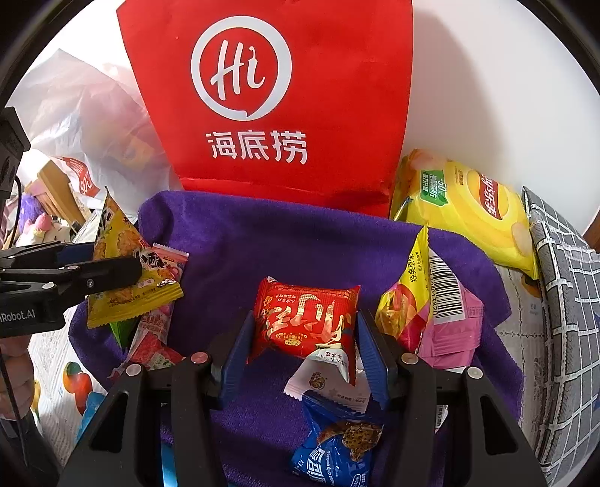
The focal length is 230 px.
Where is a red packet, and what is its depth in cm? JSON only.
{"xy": [306, 321], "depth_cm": 10.3}
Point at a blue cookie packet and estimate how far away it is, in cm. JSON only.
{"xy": [337, 445], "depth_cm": 9.6}
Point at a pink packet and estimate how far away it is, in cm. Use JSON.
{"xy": [450, 333], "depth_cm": 8.5}
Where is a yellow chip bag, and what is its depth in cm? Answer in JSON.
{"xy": [468, 209], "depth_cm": 17.0}
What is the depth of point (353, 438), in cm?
9.9
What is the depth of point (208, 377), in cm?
6.9
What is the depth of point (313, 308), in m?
0.107
